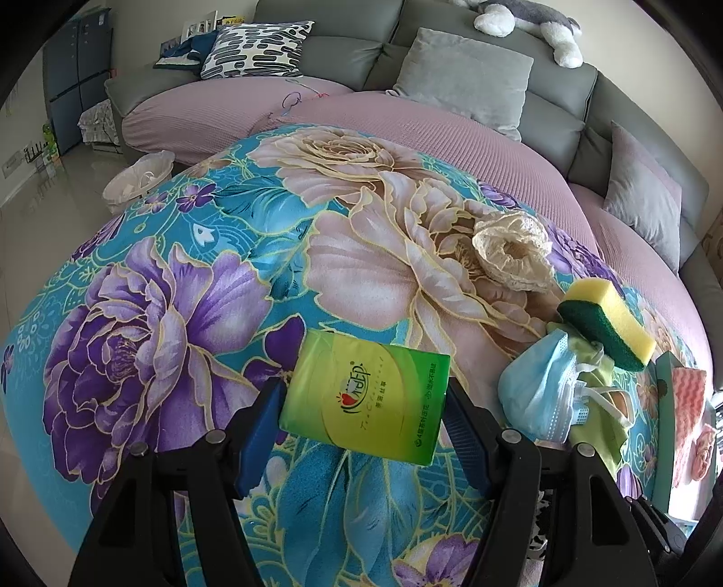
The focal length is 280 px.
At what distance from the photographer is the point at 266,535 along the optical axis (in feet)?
0.334

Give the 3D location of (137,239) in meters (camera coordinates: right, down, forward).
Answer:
(-0.197, -0.063, 0.180)

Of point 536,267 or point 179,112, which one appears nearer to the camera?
point 536,267

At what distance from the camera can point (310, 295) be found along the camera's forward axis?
18.6 cm

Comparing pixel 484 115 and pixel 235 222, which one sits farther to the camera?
pixel 484 115

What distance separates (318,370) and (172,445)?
0.101 meters

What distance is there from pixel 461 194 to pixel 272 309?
263 millimetres

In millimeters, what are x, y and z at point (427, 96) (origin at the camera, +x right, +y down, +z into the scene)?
(186, -595, 585)

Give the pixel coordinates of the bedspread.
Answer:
(181, 294)

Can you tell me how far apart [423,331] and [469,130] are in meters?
0.571

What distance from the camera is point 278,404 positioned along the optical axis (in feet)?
0.348

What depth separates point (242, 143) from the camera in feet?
0.984

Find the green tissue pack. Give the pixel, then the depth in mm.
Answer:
(367, 400), 103 mm

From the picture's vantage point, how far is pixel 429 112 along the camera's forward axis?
53.7 centimetres

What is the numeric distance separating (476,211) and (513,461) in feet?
0.960

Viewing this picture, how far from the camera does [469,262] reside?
23.4 centimetres

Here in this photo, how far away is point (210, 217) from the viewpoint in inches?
8.21

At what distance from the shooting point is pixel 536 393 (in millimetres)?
144

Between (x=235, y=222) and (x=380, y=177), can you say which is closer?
(x=235, y=222)
